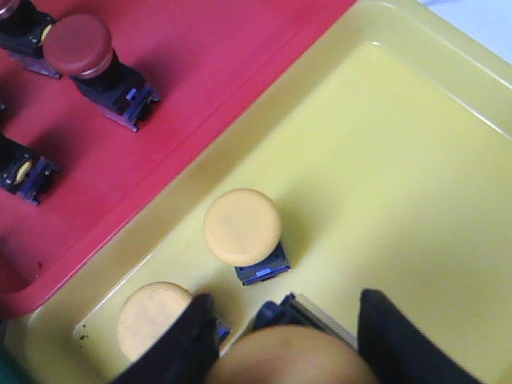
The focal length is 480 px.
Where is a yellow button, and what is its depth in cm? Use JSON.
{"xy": [241, 224], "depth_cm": 23.2}
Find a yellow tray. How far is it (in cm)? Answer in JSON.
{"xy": [431, 179], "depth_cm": 30.9}
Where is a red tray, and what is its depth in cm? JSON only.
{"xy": [211, 39], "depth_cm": 35.3}
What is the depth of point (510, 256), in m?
0.29
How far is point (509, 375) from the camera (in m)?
0.27
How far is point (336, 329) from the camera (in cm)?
28.0
